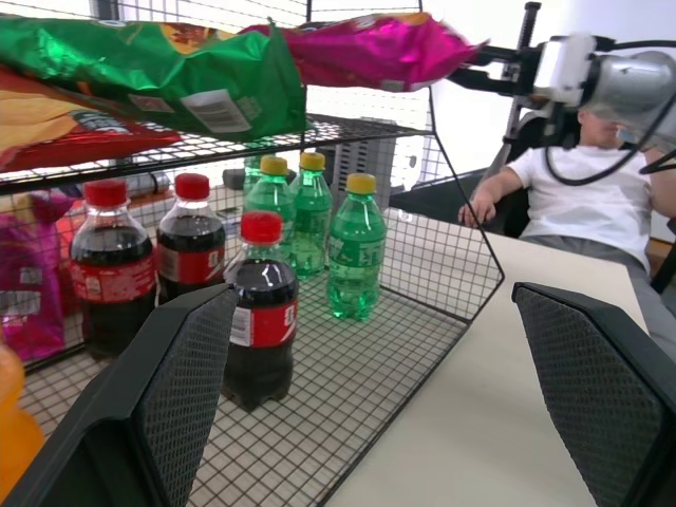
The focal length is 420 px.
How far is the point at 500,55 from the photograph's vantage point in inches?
13.15

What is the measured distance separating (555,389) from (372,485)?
0.225m

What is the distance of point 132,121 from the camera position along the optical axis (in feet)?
0.545

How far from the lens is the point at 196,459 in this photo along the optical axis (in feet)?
0.246

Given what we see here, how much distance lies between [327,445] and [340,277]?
171mm

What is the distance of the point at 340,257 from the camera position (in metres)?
0.415

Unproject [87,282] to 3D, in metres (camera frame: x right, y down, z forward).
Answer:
(-0.181, 0.020, 0.298)

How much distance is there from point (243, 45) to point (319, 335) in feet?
0.987

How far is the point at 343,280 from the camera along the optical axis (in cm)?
42.5

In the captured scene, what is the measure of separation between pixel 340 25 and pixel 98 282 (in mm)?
252

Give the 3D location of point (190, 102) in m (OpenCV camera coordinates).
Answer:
(-0.060, -0.063, 0.170)

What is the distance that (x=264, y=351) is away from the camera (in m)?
0.294

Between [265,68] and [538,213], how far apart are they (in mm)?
1068

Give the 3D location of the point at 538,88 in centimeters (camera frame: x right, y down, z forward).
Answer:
(16.9, -14.1, 34.3)

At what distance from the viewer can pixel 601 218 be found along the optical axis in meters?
1.006

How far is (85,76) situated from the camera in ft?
0.536

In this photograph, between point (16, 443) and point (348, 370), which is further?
point (348, 370)

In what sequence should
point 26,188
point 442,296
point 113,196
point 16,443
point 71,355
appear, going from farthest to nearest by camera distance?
point 442,296
point 71,355
point 113,196
point 16,443
point 26,188

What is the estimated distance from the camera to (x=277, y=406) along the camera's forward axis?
328 mm

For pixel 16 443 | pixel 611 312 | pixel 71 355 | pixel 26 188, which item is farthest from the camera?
pixel 71 355

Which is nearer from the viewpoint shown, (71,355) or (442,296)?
(71,355)

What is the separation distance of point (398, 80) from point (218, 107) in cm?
16.2

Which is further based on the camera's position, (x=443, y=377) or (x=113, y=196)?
(x=443, y=377)
